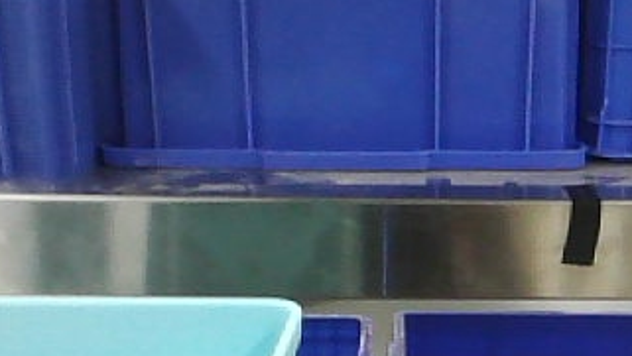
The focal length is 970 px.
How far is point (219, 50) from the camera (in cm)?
68.3
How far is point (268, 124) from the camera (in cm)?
69.4
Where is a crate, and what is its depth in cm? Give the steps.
Pixel: (304, 42)
Edges: (120, 40), (573, 45)
Size in pixels = √((573 - 120)² + (45 - 40)²) = 453 px
Physical size ≈ 31.8 cm
Distance from the camera = focal length · physical size / size in pixels = 970 · 31.8 / 453 = 68.1 cm
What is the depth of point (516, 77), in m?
0.694
